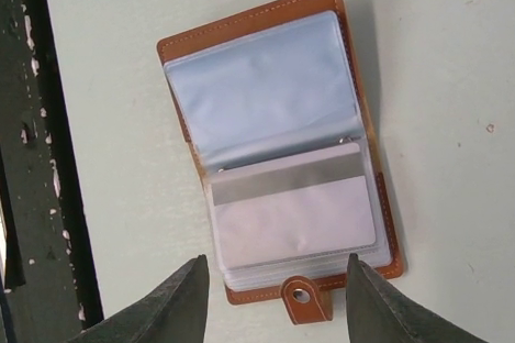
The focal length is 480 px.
Going 27 cm along the direction the fingers point: short of the card holder at [261, 66] still? Reply YES or NO.
=> NO.
In the left-right direction, how far is the card holder at [261, 66] from the fingers? Give it in centimetres.
=> 0.8 cm to the left.
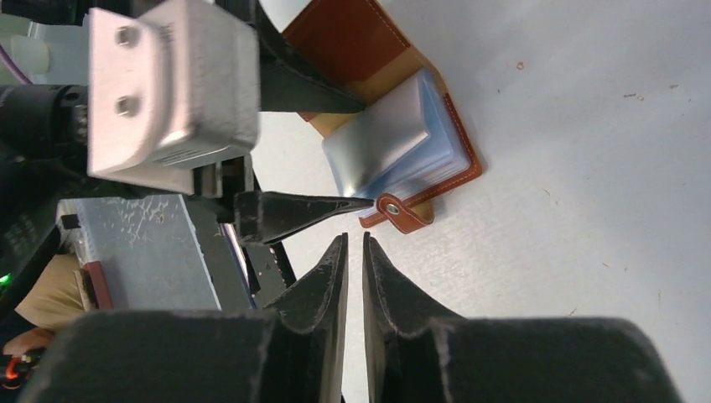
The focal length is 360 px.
Going 6 cm along the direction the fingers point: short of the card holder at [344, 35] still? Reply YES or NO.
=> YES.
In the left-right direction, how far is the card holder at [344, 35] from the fingers? Give it in centimetres.
=> 0.6 cm to the left.
